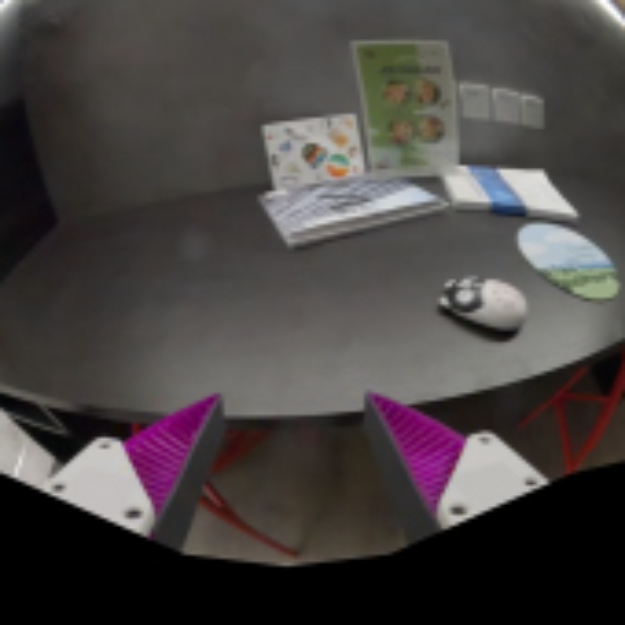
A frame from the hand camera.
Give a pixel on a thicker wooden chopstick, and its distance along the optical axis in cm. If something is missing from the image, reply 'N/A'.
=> N/A
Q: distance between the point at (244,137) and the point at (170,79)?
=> Around 23.7 centimeters
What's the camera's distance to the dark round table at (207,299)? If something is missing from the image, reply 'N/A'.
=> Around 40.3 centimeters
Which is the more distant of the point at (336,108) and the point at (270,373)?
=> The point at (336,108)
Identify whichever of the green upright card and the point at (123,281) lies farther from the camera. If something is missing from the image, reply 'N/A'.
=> The green upright card
